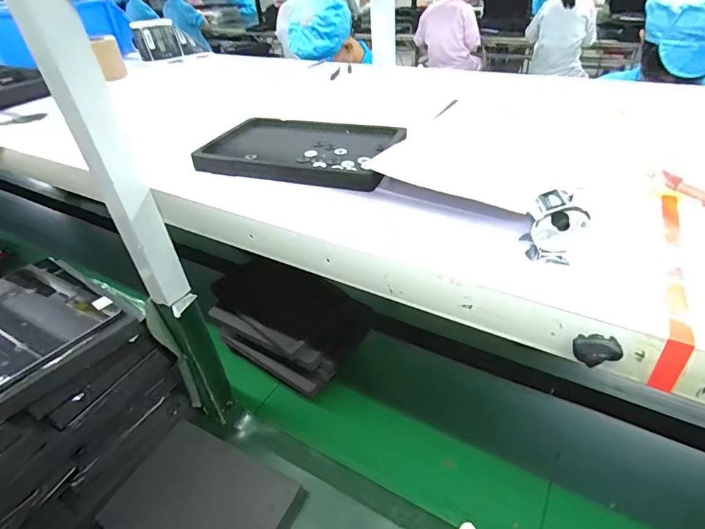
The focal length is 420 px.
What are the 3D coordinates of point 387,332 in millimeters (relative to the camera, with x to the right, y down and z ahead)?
(71, 137, 839)

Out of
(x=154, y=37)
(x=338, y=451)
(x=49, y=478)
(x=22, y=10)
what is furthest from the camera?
(x=154, y=37)

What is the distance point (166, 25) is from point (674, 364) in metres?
1.360

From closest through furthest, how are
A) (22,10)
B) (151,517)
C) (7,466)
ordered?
1. (22,10)
2. (7,466)
3. (151,517)

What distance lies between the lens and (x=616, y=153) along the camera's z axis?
0.513 meters

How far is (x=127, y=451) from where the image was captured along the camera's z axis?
691 millimetres

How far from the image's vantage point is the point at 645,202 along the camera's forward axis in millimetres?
416

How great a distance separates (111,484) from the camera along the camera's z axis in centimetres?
67.3

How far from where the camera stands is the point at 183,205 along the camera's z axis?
0.530 metres

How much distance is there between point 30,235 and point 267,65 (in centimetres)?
90.7

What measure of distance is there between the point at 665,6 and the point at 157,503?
143.0cm

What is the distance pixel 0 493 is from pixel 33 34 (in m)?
0.527

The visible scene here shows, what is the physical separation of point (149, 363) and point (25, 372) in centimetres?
16.4

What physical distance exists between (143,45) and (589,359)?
4.328ft

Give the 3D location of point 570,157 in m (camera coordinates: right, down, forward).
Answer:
(0.271, -0.132, 0.514)

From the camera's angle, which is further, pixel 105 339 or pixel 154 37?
pixel 154 37

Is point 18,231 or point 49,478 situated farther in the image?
point 18,231

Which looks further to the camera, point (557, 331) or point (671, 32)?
point (671, 32)

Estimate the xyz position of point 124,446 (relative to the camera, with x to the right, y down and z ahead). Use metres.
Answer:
(-0.376, 0.300, 0.686)

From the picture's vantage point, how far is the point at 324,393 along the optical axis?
2.717 feet

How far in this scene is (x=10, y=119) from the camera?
80.8 cm

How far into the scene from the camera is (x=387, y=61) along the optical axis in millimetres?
981

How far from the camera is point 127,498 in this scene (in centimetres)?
65.7
